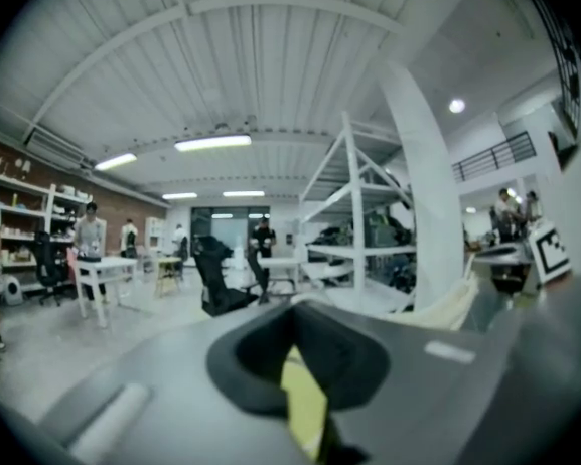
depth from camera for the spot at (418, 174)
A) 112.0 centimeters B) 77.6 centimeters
B) 77.6 centimeters
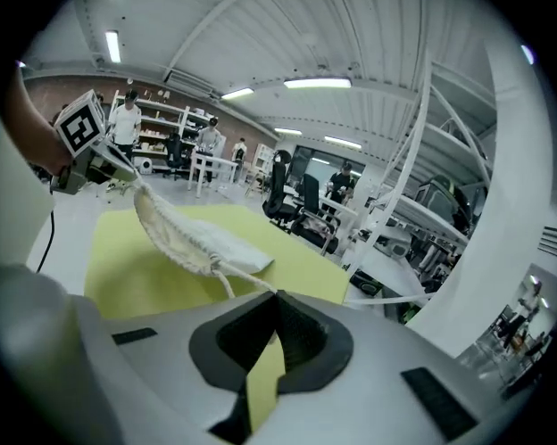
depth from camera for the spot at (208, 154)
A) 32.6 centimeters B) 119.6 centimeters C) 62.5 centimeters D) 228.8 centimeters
D) 228.8 centimeters
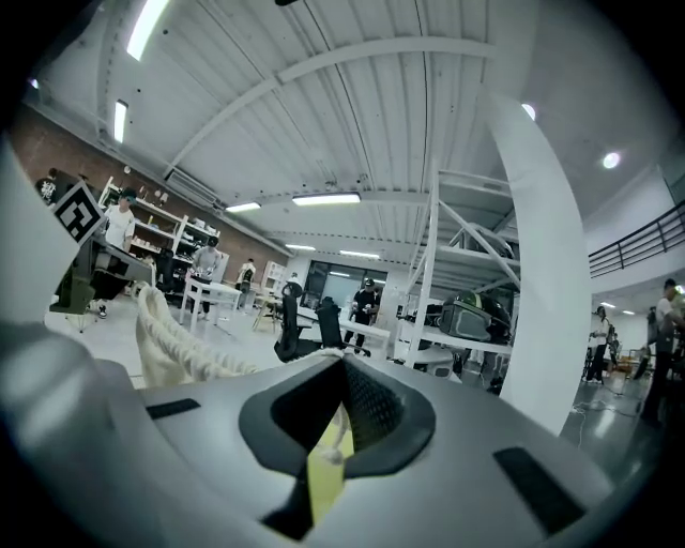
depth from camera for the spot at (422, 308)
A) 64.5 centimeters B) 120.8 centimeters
A) 64.5 centimeters
